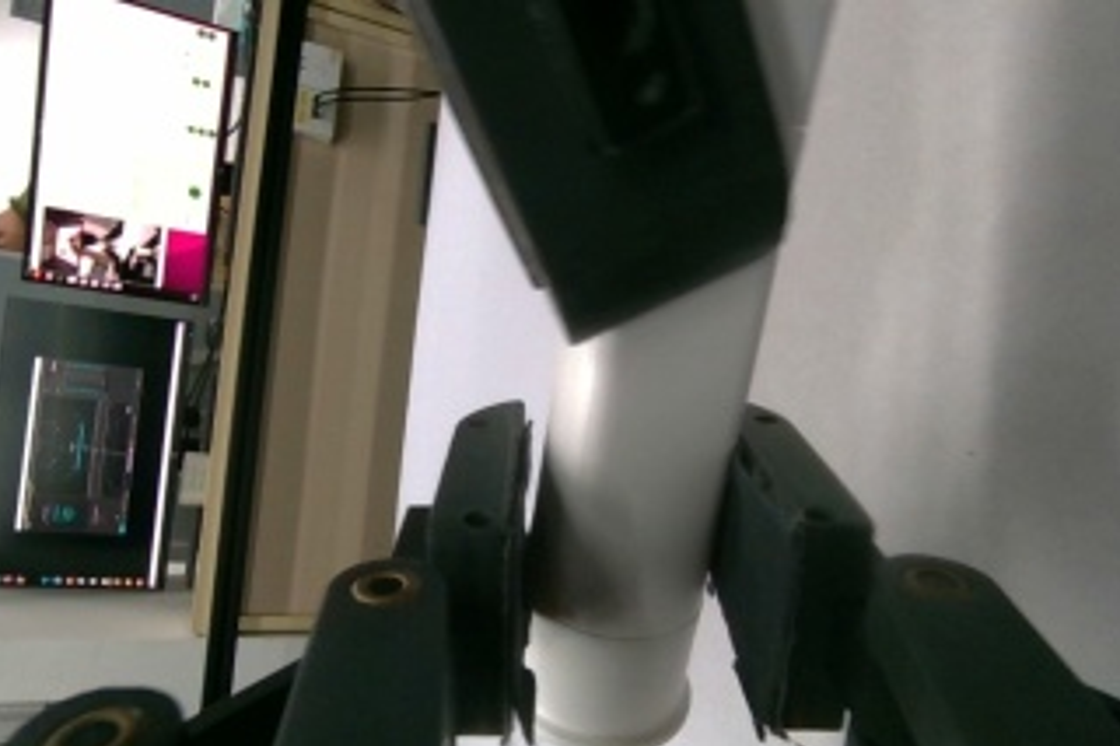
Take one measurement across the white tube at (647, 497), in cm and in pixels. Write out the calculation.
Real size ~ 2.0 cm
Endpoints: (544, 477), (716, 511)
Size in pixels = sqrt((716 - 544)**2 + (511 - 477)**2) = 175 px
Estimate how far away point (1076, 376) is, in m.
0.10
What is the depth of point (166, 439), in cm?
166.3
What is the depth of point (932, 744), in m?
0.06
